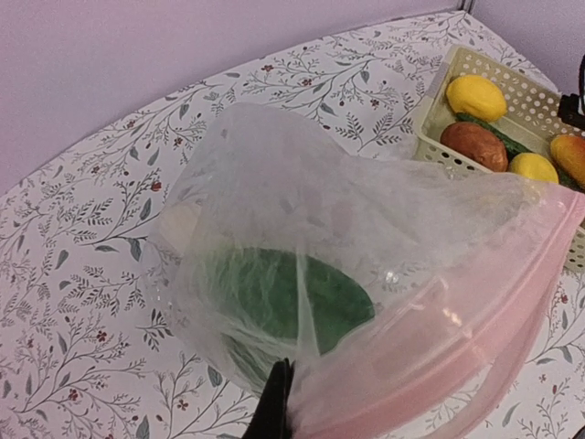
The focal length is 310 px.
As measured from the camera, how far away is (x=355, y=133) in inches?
15.28

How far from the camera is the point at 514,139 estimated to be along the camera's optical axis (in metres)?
0.36

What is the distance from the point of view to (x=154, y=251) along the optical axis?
34.3 centimetres

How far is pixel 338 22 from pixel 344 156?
313mm

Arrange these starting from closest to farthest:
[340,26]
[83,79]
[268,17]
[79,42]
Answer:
1. [79,42]
2. [83,79]
3. [268,17]
4. [340,26]

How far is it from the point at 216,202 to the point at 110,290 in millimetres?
170

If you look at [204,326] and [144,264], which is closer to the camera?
[204,326]

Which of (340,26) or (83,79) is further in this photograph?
(340,26)

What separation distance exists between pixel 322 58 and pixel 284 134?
17.4cm

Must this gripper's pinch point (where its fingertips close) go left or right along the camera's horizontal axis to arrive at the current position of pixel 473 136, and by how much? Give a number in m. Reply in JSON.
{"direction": "right", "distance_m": 0.210}

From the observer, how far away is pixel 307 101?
422 millimetres

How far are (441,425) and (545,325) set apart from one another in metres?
0.17

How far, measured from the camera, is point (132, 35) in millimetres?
359

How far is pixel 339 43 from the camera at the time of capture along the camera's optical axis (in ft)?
1.57

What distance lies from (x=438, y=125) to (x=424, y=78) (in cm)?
10.7

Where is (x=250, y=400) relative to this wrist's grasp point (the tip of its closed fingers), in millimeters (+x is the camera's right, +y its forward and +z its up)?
(-38, 172, -128)

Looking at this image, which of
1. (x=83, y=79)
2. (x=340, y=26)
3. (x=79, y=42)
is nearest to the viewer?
(x=79, y=42)

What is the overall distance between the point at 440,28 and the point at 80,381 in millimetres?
818

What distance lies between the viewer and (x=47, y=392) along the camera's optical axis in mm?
270

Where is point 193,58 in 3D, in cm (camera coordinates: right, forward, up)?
(-15.4, 44.2, 25.1)

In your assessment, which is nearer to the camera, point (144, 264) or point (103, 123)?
point (144, 264)

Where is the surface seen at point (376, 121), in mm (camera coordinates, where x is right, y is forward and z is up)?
(116, 395, 126)

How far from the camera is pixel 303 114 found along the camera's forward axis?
1.339 feet

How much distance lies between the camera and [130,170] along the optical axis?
1.313 ft

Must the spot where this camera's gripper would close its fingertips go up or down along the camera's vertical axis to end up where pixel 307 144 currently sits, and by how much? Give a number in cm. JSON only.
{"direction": "up", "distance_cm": 14.2}

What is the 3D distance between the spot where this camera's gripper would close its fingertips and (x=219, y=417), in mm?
232

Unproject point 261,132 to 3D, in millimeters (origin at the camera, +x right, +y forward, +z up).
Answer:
(-36, 401, 110)
